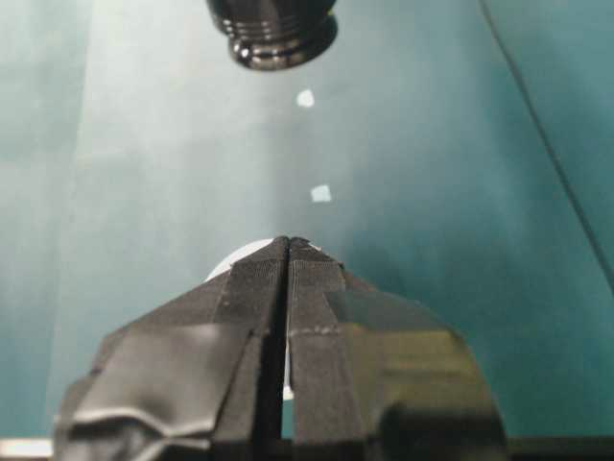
What is the depth value of the point at x=154, y=173, in mm? Leave out the unit.
Answer: 442
What is the depth value of the point at x=143, y=219, in mm? Leave out the unit.
Answer: 421
What is the depth value of the point at x=336, y=61, in mm? Leave out the unit.
Answer: 472
What is the depth value of the point at x=486, y=353, in mm? Leave out the unit.
Answer: 326
What is the depth value of the point at x=140, y=90, in mm? Leave out the unit.
Answer: 497
What is the depth value of the point at x=567, y=54, in mm? Leave out the unit.
Answer: 432
what is distance of the point at x=54, y=214 to the camera
Measure in mm. Leave out the unit.
Answer: 440
